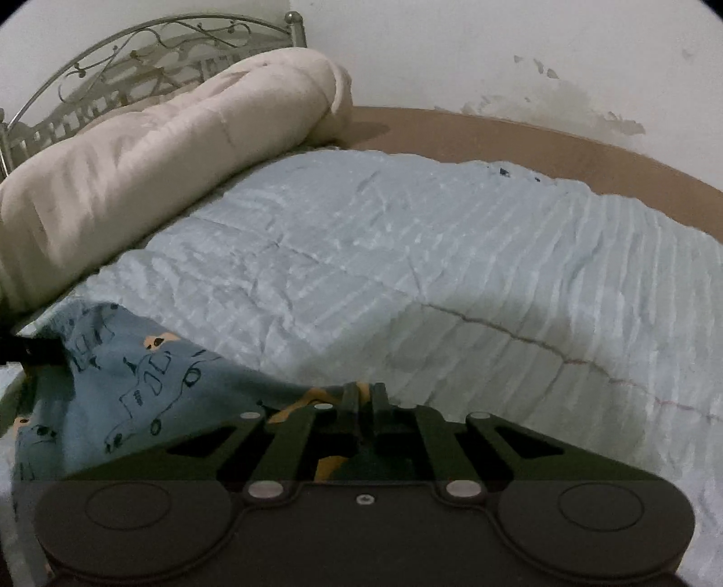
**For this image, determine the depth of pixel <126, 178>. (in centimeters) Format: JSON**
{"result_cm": 33.9}

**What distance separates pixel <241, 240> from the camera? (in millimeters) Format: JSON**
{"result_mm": 342}

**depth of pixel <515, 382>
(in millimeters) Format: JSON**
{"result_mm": 169}

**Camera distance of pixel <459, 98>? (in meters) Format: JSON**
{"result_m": 1.069}

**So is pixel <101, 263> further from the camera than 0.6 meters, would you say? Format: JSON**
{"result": false}

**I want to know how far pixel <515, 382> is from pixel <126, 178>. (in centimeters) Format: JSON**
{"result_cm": 48.5}

